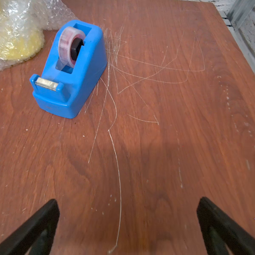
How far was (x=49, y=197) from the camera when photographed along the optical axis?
14.3 centimetres

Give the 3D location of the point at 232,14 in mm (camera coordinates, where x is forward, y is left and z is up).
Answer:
(373, -281, 282)

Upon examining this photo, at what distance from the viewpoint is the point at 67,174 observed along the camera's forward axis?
0.153 m

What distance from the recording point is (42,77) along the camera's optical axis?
0.542 ft

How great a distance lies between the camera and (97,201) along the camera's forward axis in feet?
0.471

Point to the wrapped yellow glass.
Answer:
(9, 37)

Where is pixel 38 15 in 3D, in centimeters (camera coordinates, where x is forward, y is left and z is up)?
(19.3, 11.9, 14.0)

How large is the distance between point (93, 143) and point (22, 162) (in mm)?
75

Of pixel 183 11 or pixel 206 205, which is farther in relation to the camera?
pixel 183 11

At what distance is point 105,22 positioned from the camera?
10.58 inches

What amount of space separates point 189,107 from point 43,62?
0.223 meters

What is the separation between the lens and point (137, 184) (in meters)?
0.152

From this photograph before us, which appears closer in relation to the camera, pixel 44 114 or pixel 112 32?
pixel 44 114

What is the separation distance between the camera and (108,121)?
181 mm

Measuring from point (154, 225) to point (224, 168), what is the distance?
0.101 metres

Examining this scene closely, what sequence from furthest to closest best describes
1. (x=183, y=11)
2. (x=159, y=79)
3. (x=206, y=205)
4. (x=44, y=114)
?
(x=183, y=11) > (x=159, y=79) > (x=44, y=114) > (x=206, y=205)

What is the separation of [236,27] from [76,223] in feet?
1.732

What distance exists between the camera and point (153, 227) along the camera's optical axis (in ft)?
0.451
